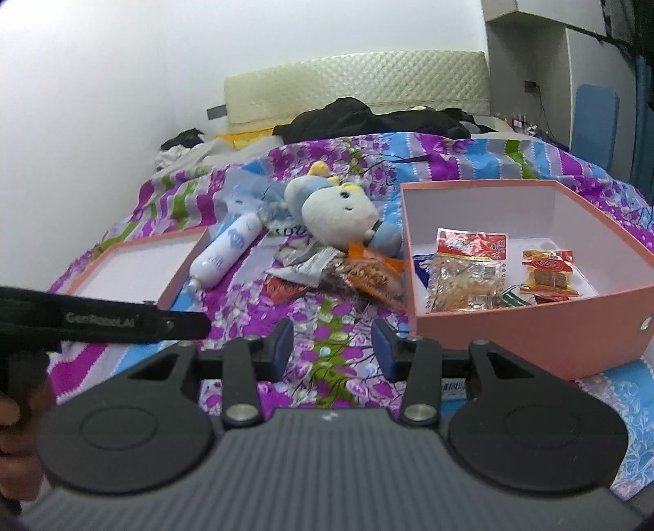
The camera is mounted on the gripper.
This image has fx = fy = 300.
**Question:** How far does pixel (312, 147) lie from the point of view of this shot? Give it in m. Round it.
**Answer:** 0.77

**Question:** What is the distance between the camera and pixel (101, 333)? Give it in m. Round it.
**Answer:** 0.10

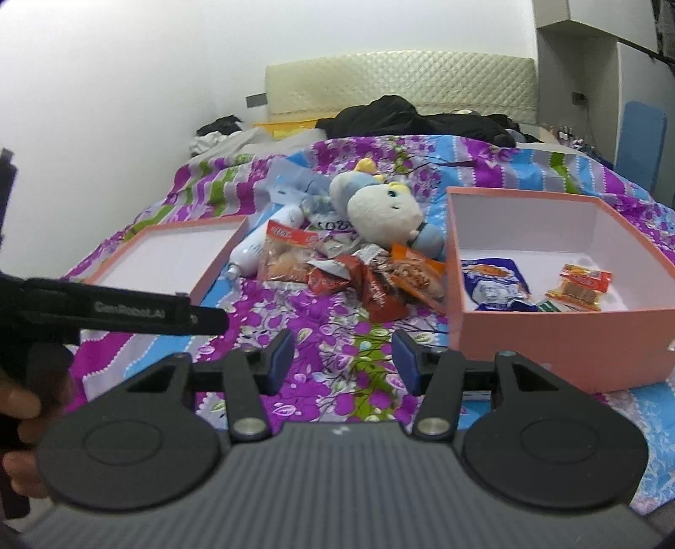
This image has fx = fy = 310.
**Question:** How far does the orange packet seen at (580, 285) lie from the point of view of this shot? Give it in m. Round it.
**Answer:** 0.40

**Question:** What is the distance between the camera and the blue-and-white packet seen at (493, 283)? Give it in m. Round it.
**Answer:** 0.41

